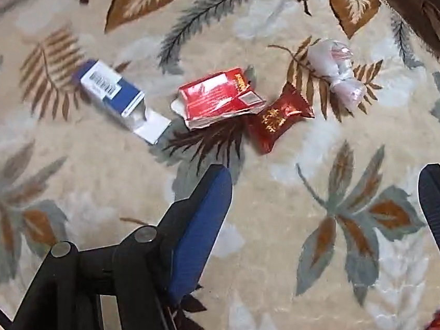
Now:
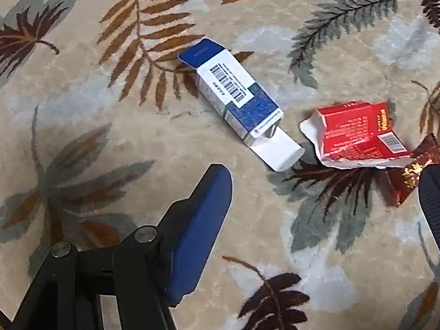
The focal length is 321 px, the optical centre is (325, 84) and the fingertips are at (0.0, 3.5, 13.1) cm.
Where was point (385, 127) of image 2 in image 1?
[244, 88]
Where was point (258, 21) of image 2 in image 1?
[133, 38]
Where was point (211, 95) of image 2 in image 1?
[95, 98]
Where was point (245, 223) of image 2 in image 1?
[136, 189]
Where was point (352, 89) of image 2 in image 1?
[215, 67]
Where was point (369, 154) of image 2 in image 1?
[225, 110]
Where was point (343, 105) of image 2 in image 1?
[199, 79]
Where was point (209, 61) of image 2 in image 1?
[88, 72]
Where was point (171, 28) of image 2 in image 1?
[69, 61]
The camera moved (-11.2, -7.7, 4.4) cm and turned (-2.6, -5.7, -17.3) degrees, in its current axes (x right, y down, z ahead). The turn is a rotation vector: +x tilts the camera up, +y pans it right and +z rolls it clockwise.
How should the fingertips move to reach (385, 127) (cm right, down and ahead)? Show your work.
Match in image 1: (244, 88)
Lens distortion: small
Without the rotation = (244, 88) rotated by (2.6, 5.7, 17.3) degrees = (281, 55)
Parallax in x = 281 - 385 = -104 px
Pixels from centre = 281 - 325 = -44 px
Depth = (focal length · move right - pixels from centre · move ahead) / parallax = (321 · (-11.2) - (-44) · 4.4) / (-104) = (-3595.2 - (-193.6)) / (-104) = -3401.6 / (-104) = 32.7 cm
Right of the camera = (x - centre x) · depth / focal length = (385 - 325) · 32.7 / 321 = 6.1 cm
Down from the camera = (y - centre y) · depth / focal length = (127 - 84) · 32.7 / 321 = 4.4 cm
From the fingertips = (right, down, depth) - fingertips = (6.1, 4.4, 32.7) - (0.0, 3.5, 13.1) = (6.1, 0.9, 19.6) cm
Between the fingers? no
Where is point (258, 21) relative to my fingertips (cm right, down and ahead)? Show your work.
Match in image 1: (133, 38)
Lens distortion: too large to triangulate
Estimated depth ≈ 34.2 cm
Right of the camera ≈ -7.4 cm
Down from the camera ≈ -6.9 cm
From the fingertips = (right, down, depth) - fingertips = (-7.4, -6.9, 34.2) - (0.0, 3.5, 13.1) = (-7.4, -10.4, 21.1) cm
Between the fingers? no
